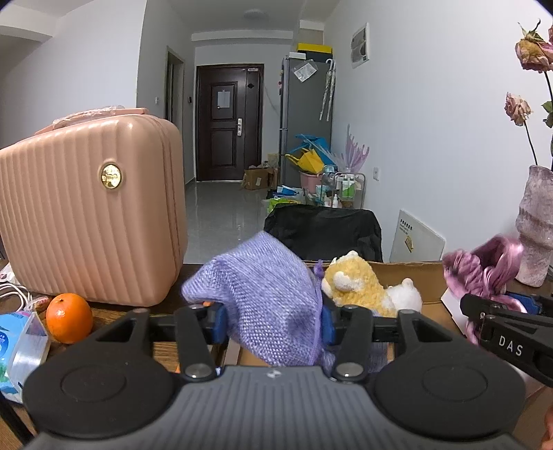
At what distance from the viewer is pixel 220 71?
374.7cm

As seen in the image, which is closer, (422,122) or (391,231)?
(422,122)

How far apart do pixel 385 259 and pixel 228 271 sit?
5.012ft

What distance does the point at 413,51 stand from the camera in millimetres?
976

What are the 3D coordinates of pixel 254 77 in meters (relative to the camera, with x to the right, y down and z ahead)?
(-0.347, -2.621, 3.847)

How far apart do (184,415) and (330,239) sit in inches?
41.65

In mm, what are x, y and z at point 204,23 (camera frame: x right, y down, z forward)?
(-1063, -3144, 2848)

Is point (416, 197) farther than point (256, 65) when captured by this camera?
No

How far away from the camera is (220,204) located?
334.3cm

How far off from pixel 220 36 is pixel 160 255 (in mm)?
4441

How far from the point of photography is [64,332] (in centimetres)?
19.8

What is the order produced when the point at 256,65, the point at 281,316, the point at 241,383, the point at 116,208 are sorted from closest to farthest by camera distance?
the point at 241,383 → the point at 281,316 → the point at 116,208 → the point at 256,65

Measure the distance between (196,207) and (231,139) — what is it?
5.423 ft

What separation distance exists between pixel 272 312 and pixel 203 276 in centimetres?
4.0

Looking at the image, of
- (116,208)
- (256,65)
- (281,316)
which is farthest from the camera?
(256,65)

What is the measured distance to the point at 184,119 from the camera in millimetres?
3473

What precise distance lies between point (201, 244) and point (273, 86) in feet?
10.24

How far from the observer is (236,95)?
395.5 cm

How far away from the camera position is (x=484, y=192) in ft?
2.26

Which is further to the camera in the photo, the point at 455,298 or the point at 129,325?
the point at 455,298

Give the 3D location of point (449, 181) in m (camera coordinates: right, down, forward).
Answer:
(0.735, -0.212, 0.901)

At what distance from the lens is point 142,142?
218 mm

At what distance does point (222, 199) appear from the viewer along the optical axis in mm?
3519
